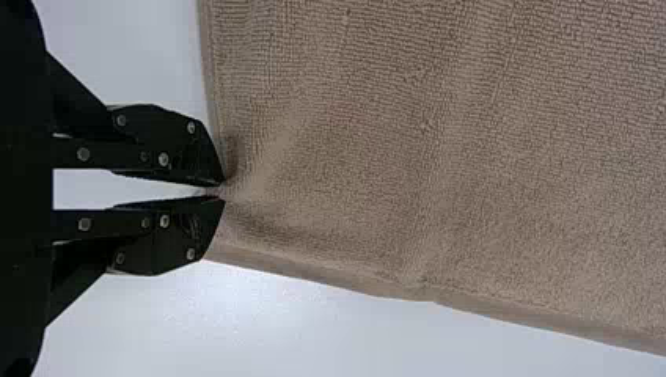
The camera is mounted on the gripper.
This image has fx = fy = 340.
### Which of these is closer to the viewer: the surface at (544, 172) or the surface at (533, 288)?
surface at (544, 172)

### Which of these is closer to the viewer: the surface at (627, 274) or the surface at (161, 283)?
surface at (627, 274)

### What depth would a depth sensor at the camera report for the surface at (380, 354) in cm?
24.0

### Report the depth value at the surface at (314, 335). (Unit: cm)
23.9

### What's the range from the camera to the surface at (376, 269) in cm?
21.5

